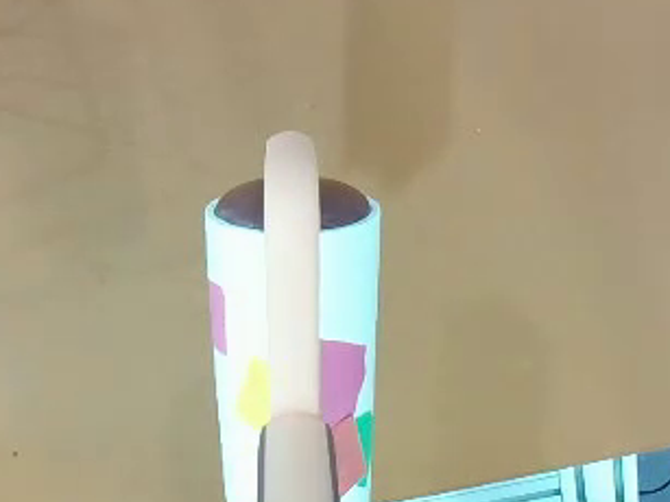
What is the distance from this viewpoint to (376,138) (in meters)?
0.380

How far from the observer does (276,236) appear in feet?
0.604

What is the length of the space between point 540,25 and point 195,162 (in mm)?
179

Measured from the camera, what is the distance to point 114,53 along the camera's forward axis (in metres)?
0.372

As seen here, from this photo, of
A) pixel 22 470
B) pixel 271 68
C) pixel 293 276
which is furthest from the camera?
pixel 22 470

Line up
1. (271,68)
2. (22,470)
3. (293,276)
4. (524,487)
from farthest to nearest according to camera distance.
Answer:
(524,487) → (22,470) → (271,68) → (293,276)

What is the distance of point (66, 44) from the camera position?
37.1 cm

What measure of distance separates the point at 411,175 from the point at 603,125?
98 millimetres

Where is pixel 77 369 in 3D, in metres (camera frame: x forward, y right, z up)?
(0.430, -0.146, -0.065)

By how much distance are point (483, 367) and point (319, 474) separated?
0.910 feet

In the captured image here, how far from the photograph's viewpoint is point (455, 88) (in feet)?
1.215

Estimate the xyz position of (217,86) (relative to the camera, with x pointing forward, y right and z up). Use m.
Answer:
(0.375, -0.056, 0.080)

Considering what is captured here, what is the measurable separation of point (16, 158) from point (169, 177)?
0.084m

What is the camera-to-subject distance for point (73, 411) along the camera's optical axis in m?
0.440

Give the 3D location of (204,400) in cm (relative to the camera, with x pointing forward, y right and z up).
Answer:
(43.3, -7.3, -8.2)

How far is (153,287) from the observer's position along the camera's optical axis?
41.1 cm

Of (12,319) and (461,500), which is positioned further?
(461,500)

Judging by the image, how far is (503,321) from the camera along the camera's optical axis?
40.7 cm

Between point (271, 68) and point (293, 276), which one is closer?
point (293, 276)

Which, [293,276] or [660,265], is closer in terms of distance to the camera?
[293,276]

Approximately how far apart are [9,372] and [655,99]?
1.253 feet

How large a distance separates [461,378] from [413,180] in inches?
4.41

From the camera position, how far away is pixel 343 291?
19.8cm
